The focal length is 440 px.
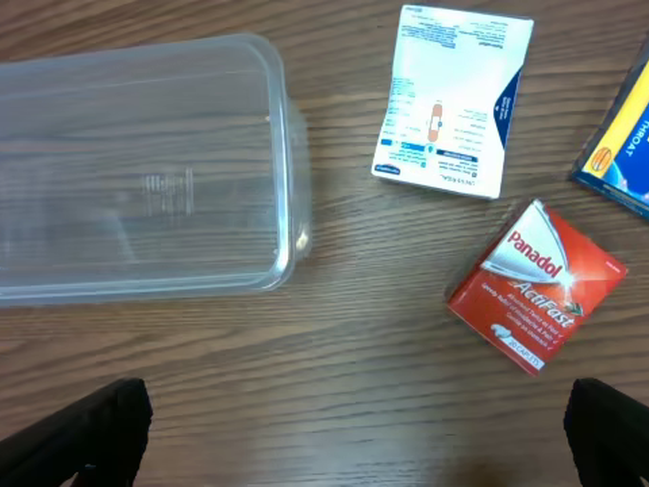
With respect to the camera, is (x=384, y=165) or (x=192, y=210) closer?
(x=384, y=165)

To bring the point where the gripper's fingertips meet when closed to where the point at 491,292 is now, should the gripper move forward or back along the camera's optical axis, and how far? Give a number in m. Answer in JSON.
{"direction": "forward", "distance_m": 0.171}

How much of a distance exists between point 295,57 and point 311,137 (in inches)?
2.36

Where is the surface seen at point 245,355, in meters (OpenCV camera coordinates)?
(-0.059, 0.084, 0.333)

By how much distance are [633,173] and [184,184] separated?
303 mm

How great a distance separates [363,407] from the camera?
0.315 meters

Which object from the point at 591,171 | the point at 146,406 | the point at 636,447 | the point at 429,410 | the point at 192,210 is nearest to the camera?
the point at 636,447

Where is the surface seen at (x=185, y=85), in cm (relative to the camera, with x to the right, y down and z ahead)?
(-10.5, -12.0, 33.9)

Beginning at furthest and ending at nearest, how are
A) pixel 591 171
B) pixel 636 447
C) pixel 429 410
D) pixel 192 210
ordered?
1. pixel 192 210
2. pixel 429 410
3. pixel 591 171
4. pixel 636 447

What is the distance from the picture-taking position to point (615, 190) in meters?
0.252

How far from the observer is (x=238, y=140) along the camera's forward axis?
1.086ft

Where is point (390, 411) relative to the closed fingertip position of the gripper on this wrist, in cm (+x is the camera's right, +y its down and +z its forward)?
(4.1, 8.6, 21.6)

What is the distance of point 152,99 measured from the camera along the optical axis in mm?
345

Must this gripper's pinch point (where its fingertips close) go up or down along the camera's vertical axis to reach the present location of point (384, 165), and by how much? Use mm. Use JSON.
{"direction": "up", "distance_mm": 82}

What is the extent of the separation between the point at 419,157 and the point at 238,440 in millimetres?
246

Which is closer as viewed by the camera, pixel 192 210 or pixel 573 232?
pixel 573 232

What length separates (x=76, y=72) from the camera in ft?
0.845

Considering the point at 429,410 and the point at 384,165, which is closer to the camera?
the point at 384,165

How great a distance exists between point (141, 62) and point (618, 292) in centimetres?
32.5

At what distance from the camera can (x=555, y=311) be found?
26.0 cm

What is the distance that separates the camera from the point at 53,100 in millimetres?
362

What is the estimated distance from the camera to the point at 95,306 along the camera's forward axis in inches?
14.11

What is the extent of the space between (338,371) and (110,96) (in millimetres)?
275

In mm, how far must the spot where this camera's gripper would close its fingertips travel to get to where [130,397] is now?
46

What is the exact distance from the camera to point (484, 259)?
10.81 inches

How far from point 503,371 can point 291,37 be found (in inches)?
11.11

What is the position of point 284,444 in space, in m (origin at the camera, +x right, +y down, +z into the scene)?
(-0.029, 0.149, 0.328)
